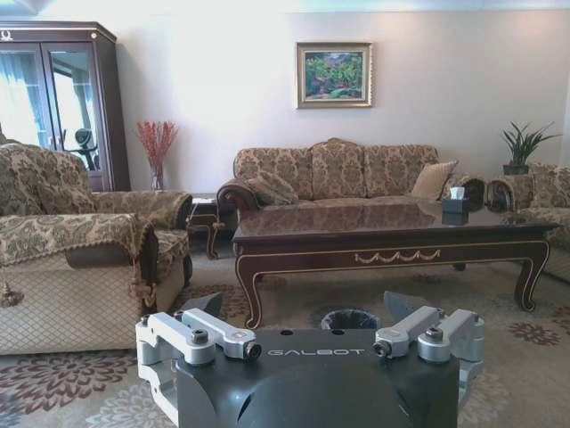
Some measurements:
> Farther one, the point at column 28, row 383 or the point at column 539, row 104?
the point at column 539, row 104
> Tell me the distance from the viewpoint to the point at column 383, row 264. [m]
around 1.8 m
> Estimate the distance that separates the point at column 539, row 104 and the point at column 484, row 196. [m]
around 1.7 m
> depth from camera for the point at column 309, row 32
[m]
around 3.5 m
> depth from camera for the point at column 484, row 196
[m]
around 3.0 m
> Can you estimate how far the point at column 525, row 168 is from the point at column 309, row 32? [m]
around 2.6 m
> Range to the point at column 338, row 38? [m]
around 3.6 m
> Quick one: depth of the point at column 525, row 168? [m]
around 3.5 m
